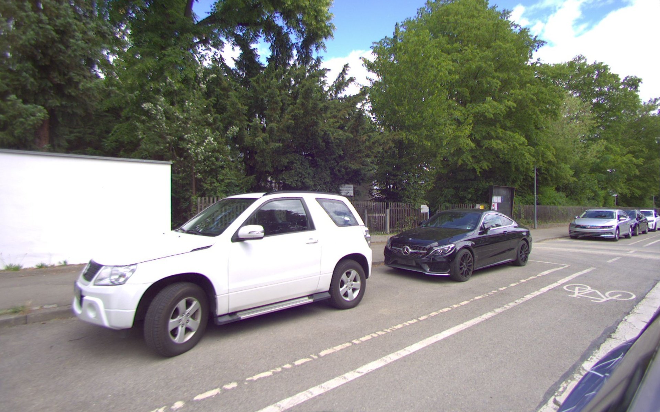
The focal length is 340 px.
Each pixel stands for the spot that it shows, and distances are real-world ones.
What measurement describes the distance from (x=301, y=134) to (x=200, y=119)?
2876 millimetres

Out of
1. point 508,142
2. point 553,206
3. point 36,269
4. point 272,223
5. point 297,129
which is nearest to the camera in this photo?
point 272,223

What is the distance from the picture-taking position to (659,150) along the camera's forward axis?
129 ft

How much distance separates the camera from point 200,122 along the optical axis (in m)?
9.61

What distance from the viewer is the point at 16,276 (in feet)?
20.4

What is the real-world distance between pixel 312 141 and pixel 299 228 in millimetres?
5869

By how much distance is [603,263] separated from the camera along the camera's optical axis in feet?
29.2

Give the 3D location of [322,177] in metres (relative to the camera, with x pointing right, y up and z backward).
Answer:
(-0.11, 0.76, -10.85)

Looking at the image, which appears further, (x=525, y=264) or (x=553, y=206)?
(x=553, y=206)

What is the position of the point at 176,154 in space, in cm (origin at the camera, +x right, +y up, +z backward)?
(-455, 140, -1044)

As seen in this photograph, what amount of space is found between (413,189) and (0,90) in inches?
486

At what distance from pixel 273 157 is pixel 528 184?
1850 centimetres

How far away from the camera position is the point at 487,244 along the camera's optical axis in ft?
23.9

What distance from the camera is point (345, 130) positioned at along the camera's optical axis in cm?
1116

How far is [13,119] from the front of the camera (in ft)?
24.0

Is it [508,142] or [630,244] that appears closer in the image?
[630,244]

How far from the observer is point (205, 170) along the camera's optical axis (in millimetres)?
9360

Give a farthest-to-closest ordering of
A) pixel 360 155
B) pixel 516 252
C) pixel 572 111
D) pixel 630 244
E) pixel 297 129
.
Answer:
pixel 572 111 > pixel 630 244 > pixel 360 155 > pixel 297 129 > pixel 516 252

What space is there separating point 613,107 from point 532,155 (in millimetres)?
23301

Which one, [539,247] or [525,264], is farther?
[539,247]

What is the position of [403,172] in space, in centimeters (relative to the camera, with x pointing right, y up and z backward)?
(300, 110, -1315)

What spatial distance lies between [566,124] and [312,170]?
1238 inches

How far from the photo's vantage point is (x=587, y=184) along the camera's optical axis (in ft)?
93.2
